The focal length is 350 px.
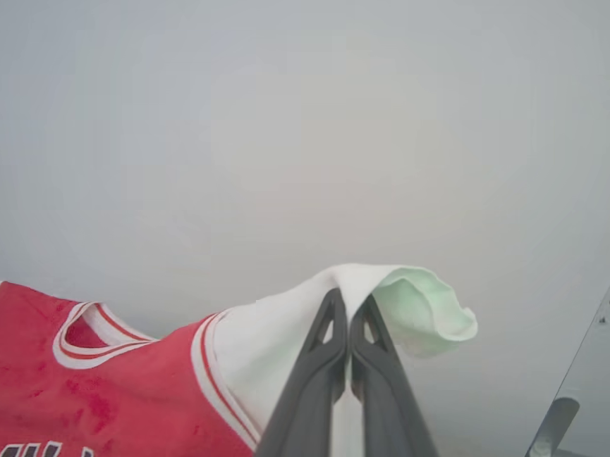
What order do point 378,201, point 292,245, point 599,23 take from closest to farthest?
point 599,23 → point 378,201 → point 292,245

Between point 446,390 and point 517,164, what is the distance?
1.327 feet

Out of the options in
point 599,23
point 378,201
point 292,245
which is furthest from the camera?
point 292,245

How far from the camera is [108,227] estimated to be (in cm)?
63.8

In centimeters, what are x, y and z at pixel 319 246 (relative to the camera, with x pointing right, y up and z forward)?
(2.3, -2.7, 52.0)

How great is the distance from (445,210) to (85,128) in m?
0.530

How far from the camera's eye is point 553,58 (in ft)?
1.058

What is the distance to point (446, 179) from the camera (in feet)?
1.360

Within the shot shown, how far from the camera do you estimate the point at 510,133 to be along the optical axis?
0.368m

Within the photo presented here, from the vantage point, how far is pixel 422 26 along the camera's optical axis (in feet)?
1.152

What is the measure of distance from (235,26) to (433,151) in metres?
0.271

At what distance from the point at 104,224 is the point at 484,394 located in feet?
2.325

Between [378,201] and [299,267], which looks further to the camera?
[299,267]

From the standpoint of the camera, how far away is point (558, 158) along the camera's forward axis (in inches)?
14.21

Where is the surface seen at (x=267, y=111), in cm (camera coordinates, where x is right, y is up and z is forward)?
(-4.6, 14.7, 45.0)

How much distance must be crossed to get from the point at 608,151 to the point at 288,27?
0.377m

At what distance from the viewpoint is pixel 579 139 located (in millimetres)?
346

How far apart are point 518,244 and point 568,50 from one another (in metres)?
0.225

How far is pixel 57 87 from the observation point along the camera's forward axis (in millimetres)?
533

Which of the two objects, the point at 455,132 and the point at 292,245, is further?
the point at 292,245

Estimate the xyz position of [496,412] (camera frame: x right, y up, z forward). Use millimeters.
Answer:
(328, -318, 561)

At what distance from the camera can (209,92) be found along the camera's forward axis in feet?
1.521

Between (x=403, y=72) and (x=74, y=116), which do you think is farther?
(x=74, y=116)
